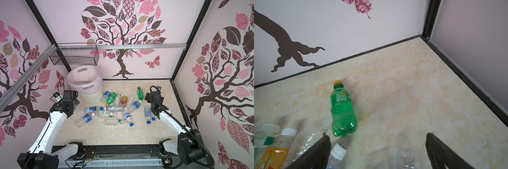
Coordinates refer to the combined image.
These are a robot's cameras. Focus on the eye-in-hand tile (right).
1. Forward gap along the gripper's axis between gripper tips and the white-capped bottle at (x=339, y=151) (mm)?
67
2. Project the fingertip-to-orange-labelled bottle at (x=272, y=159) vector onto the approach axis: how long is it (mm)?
60
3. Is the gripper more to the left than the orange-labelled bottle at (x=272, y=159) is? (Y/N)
N
